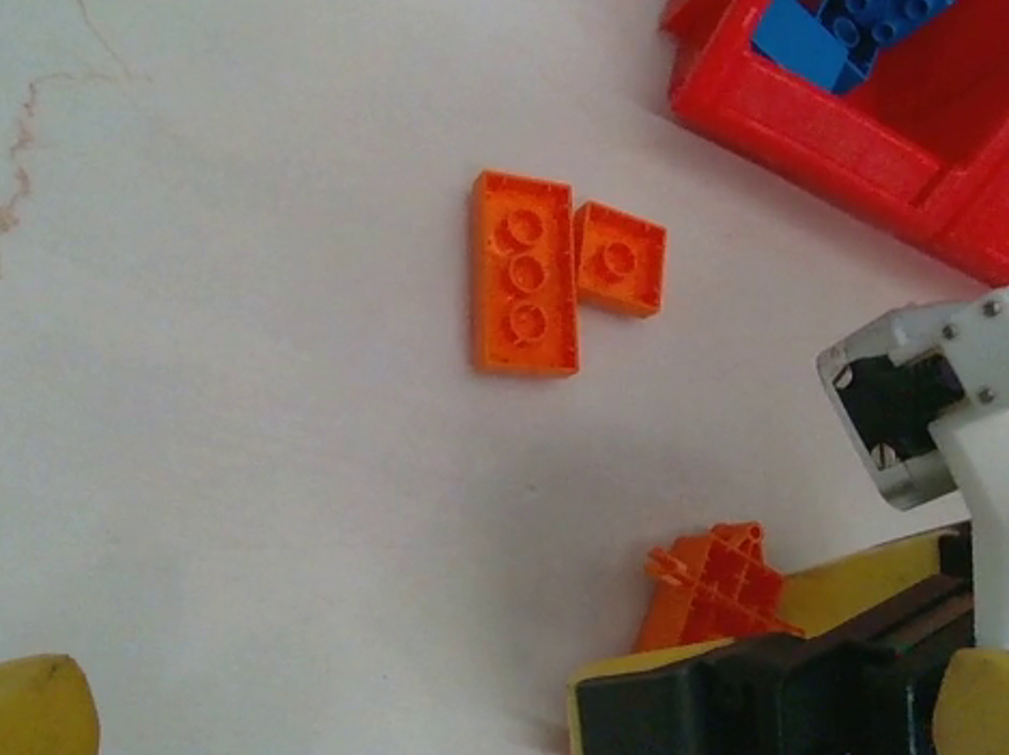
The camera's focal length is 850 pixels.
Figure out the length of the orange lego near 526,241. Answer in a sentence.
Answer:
From one end to the other, the orange lego near 526,241 is roughly 0.064 m.
